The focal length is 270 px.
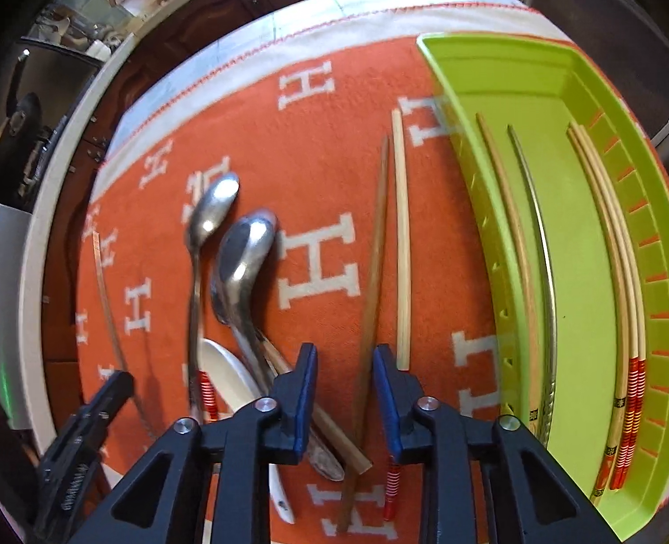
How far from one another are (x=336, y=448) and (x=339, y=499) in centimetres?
3.9

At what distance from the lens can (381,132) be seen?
15.0cm

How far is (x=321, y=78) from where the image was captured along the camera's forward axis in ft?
0.577

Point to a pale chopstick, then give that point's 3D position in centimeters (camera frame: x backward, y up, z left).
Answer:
(401, 231), at (-13.1, 2.0, -3.3)

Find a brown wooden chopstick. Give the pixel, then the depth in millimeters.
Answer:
(372, 266), 136 millimeters

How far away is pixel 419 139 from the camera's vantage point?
14.2 cm

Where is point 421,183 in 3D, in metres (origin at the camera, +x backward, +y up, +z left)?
(-0.137, 0.048, -0.046)

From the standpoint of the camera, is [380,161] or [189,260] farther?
[189,260]

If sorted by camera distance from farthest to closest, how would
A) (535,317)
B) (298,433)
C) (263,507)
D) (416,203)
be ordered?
(416,203), (535,317), (298,433), (263,507)

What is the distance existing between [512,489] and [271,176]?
0.192m

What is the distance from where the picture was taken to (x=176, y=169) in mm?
208

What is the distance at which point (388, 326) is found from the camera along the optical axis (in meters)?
0.128

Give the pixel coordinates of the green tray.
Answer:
(476, 182)

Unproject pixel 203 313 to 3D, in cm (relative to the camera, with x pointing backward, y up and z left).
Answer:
(-16.5, -2.7, 8.7)

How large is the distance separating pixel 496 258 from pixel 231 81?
28.3 cm

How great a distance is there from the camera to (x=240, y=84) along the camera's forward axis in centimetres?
20.8

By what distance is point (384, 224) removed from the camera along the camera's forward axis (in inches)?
5.45

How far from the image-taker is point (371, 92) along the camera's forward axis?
159mm

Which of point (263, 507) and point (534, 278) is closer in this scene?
point (263, 507)

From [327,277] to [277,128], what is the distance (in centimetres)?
12.0
